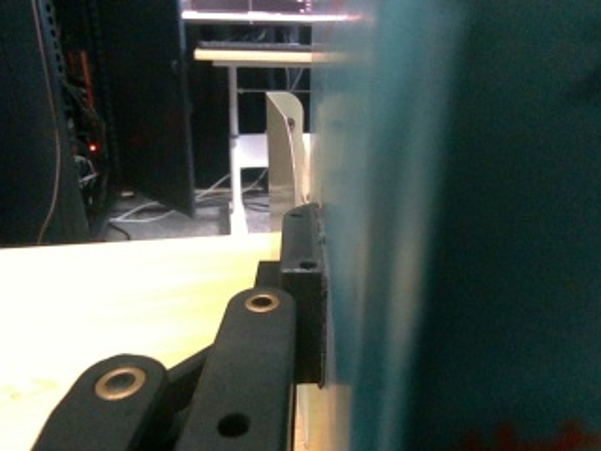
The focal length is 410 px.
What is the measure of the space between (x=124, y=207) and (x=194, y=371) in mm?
2078

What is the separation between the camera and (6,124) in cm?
115.9

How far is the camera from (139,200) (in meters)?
2.068

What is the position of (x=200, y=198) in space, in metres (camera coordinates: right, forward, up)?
(-0.506, 2.059, 0.137)

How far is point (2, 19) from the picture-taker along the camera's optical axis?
1083mm

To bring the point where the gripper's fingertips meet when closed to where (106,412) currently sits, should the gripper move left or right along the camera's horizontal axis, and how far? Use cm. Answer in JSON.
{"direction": "left", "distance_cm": 3.7}

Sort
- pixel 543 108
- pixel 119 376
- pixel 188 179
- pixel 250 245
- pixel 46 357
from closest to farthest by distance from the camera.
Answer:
pixel 543 108, pixel 119 376, pixel 46 357, pixel 250 245, pixel 188 179

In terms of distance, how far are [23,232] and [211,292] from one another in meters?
1.200

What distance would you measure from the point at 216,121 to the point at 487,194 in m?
1.979

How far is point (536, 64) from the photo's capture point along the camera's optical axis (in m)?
0.036

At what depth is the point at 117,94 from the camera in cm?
174.5

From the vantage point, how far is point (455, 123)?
0.125 feet

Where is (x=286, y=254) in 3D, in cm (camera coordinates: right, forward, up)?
(-0.3, 9.8, -0.7)

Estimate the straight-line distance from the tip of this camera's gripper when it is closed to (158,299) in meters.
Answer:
0.272

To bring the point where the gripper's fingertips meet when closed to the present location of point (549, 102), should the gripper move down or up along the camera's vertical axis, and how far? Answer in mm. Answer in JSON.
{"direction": "up", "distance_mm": 19}

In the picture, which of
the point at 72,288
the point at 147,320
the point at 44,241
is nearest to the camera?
the point at 147,320

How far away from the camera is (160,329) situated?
311mm

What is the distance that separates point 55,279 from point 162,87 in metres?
1.319

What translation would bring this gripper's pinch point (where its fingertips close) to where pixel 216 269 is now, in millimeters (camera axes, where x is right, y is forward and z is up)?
(-90, 278, -35)

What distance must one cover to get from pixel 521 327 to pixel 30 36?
1.416 metres

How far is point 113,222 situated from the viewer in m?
1.831

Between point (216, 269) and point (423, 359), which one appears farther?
point (216, 269)

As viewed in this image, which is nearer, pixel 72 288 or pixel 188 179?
pixel 72 288

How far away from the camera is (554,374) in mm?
45

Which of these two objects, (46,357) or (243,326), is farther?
(46,357)

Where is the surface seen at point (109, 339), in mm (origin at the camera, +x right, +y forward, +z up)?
(-141, 300, -84)

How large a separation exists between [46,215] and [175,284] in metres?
1.137
